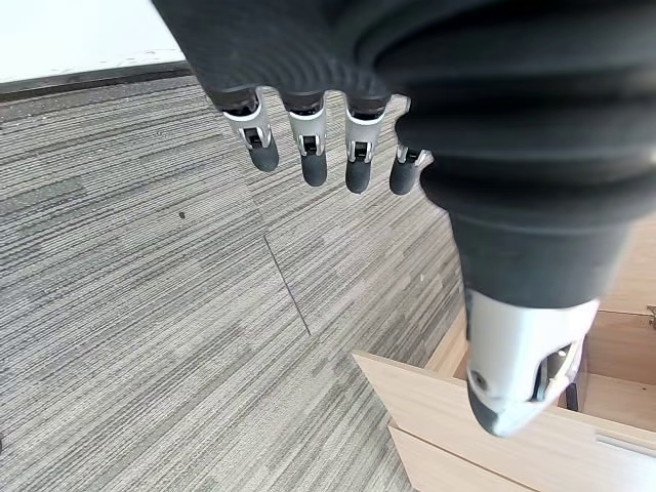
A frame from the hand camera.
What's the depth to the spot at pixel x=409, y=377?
787 millimeters
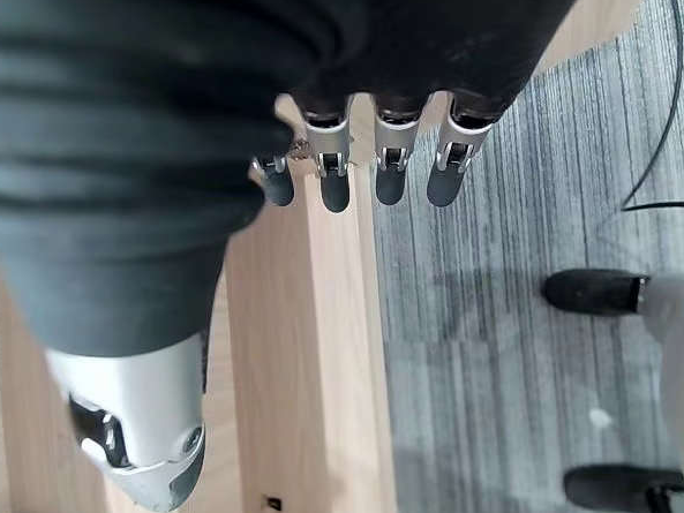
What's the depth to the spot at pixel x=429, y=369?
665 millimeters
